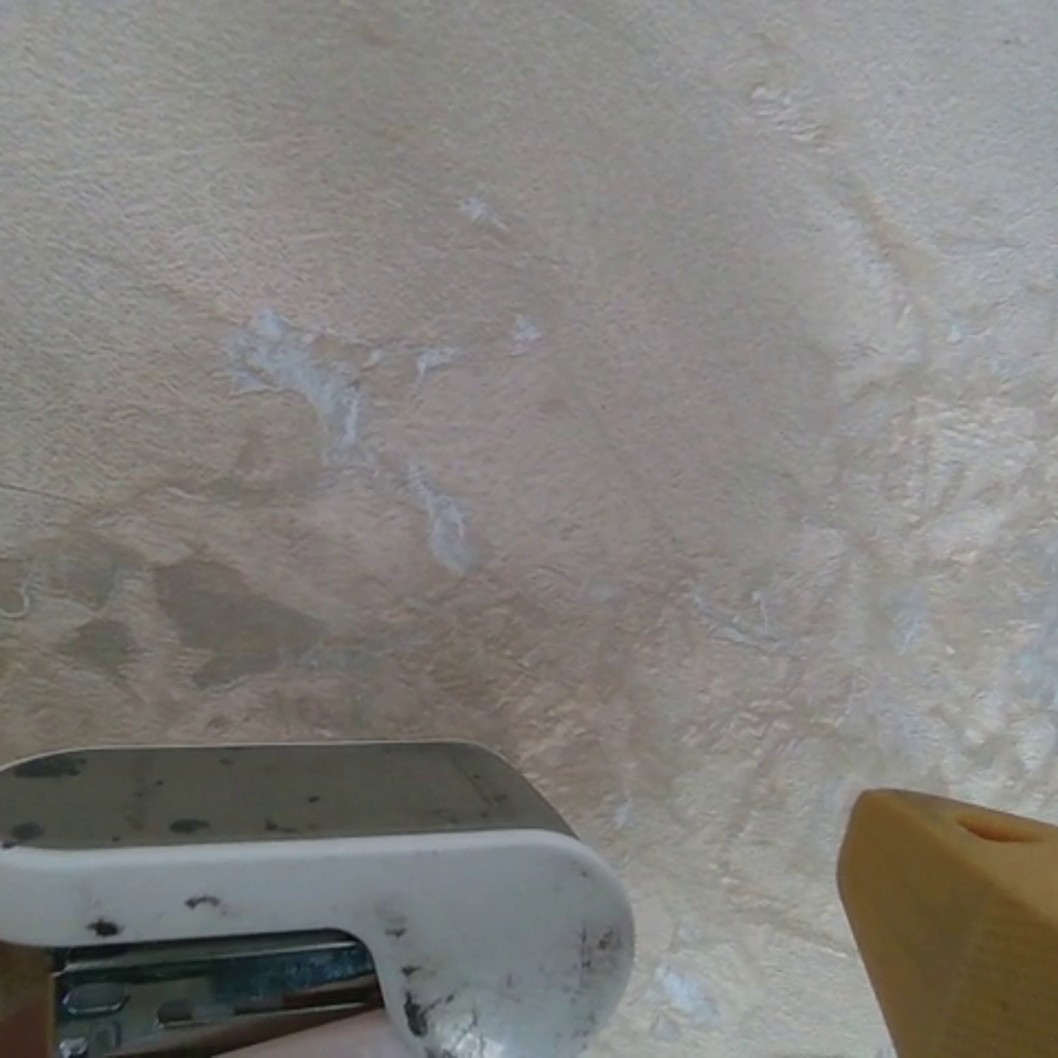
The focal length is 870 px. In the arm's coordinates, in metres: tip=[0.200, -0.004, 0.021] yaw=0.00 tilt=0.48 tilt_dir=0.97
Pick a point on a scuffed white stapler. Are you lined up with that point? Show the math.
Scuffed white stapler: at (305, 862)
Going straight down, the gripper lands at: (422, 849)
Error right in the picture ≈ -0.016 m
Error up in the picture ≈ 0.009 m
Picture right, in the arm's axes = (cos(yaw), sin(yaw)) = (cos(0.00), sin(0.00)) = (1.000, 0.000)
Picture up, in the arm's axes = (-sin(yaw), cos(yaw)) = (0.000, 1.000)
Move = error right · picture right + error up · picture up = -0.016 · (1.000, 0.000) + 0.009 · (0.000, 1.000) = (-0.016, 0.009) m
New position = tip + move = (0.200, -0.004) + (-0.016, 0.009) = (0.184, 0.005) m
Distance to move = √((-0.016)² + 0.009²) = 0.018 m
Lined up (within 0.02 m)? 0.018 < 0.02, so yes
